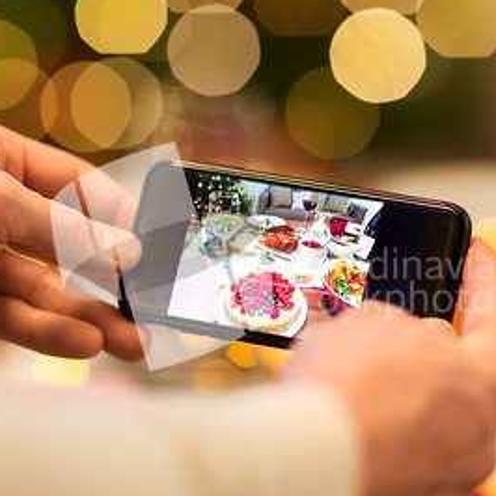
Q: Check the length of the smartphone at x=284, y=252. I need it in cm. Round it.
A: 14 cm
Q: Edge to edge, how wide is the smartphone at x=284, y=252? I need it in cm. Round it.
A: 7 cm
